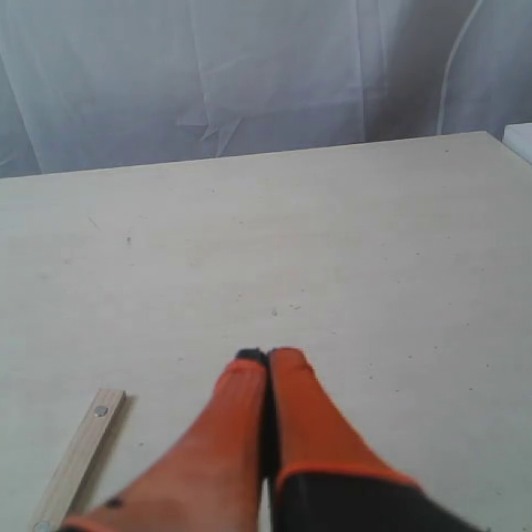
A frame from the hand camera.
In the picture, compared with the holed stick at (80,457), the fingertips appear higher.
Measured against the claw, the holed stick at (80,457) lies left.
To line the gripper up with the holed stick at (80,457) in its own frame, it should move 10.7 centimeters left and 15.3 centimeters down.
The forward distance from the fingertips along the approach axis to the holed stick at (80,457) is 15.2 centimeters.
